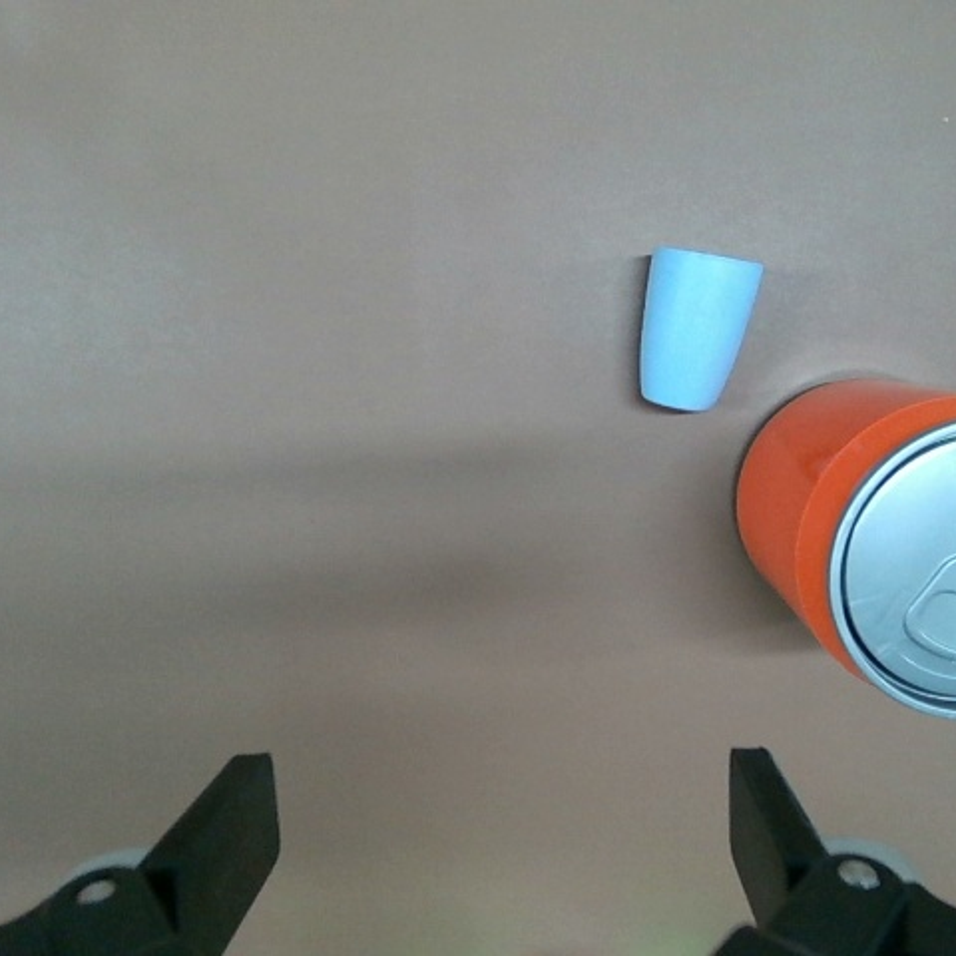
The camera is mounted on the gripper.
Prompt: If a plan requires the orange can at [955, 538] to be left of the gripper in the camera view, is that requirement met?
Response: No.

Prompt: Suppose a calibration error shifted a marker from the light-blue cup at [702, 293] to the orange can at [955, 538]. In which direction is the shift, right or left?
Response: Right.

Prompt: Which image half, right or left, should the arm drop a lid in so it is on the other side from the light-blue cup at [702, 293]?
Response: Left.

